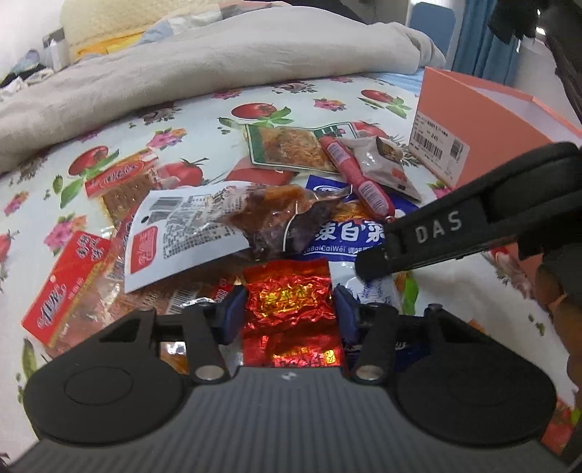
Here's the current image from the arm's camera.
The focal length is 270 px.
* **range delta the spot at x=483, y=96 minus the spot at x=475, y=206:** 11.2 centimetres
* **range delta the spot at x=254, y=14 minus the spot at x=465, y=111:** 41.1 centimetres
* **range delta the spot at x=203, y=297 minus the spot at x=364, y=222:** -5.1 centimetres
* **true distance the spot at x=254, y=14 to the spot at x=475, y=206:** 86.4 centimetres
